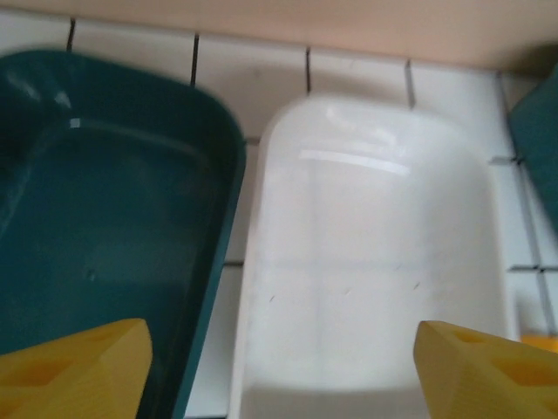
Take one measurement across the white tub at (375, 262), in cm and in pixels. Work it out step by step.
Real size ≈ 17.9 cm
Edge pixels: (246, 254), (503, 275)
Apparent size = √((503 - 246)² + (275 - 254)²) = 258 px
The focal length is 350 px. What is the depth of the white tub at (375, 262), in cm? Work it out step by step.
Depth = focal length × real size / apparent size = 350 × 17.9 / 258 = 24.3 cm
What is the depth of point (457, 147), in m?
0.26
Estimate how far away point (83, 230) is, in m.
0.23
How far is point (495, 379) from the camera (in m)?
0.06
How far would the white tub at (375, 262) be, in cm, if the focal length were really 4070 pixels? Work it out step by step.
Depth = focal length × real size / apparent size = 4070 × 17.9 / 258 = 282.4 cm
